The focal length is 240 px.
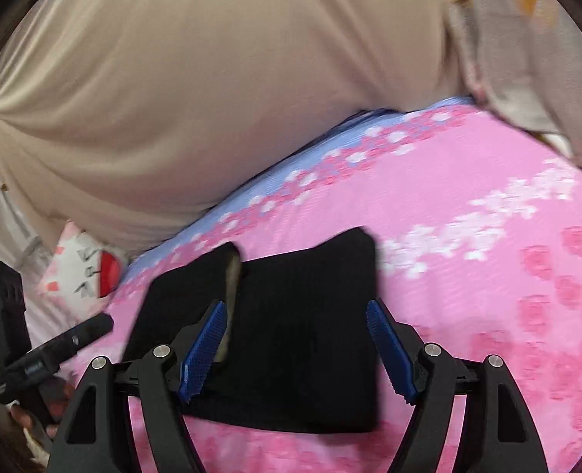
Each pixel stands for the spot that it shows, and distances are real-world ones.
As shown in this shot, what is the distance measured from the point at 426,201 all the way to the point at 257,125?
0.331 metres

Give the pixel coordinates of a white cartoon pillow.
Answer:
(84, 272)

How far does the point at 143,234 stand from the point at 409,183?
2.411 feet

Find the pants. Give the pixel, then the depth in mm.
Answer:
(295, 329), 194 mm

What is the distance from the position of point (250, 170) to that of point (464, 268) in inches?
17.98

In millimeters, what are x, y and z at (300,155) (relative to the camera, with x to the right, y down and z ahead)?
(20, -177, 498)

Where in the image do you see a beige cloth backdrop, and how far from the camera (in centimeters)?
[218,99], 36.3 centimeters

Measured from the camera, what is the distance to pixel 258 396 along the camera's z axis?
0.163m

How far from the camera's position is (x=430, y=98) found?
35.1 centimetres

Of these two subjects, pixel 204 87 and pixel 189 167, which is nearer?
pixel 204 87

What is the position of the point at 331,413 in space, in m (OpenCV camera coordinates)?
(0.026, 0.118, 0.125)

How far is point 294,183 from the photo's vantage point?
0.437 m

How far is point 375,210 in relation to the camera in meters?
0.263

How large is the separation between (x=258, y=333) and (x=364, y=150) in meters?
0.337

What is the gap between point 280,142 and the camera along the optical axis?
46.1 centimetres

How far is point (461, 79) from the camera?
0.981 feet

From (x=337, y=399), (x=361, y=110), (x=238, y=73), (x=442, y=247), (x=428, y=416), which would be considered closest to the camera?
(x=428, y=416)

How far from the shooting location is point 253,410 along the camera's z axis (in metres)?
0.154

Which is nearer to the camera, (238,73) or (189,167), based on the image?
(238,73)

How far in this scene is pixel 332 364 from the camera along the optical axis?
154 millimetres
